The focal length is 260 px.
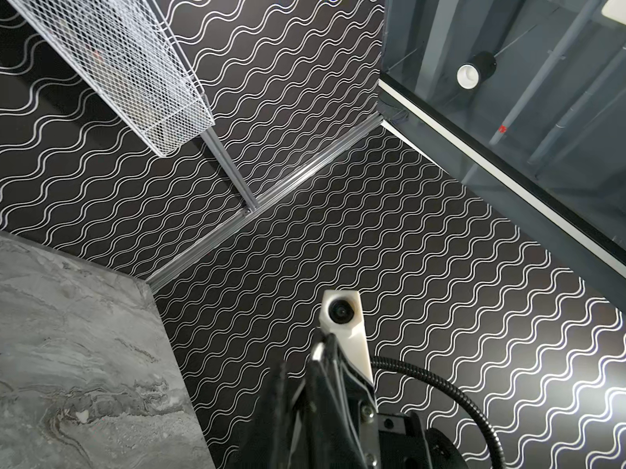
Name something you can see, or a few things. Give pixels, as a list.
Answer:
- key (316, 352)

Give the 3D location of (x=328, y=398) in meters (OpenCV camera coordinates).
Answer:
(0.004, 0.040, 0.072)

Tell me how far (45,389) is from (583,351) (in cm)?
99.6

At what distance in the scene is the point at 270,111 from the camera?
2.154 feet

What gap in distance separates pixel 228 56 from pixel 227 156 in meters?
0.202

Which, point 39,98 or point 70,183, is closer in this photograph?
point 39,98

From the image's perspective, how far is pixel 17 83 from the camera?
0.342m

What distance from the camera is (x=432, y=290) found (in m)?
0.707

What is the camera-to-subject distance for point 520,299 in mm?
669

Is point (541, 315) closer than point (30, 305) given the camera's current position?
No

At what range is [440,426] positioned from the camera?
0.613 meters

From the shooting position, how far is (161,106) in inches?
14.17

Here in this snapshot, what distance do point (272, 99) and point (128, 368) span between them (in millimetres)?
644

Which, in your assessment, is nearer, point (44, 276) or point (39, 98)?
point (39, 98)

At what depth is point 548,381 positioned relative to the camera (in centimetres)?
60.9

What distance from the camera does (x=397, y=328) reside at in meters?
0.688

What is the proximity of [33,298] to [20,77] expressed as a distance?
32.5 centimetres

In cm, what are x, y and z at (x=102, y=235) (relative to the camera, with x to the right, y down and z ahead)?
(-50.6, 0.1, 60.2)
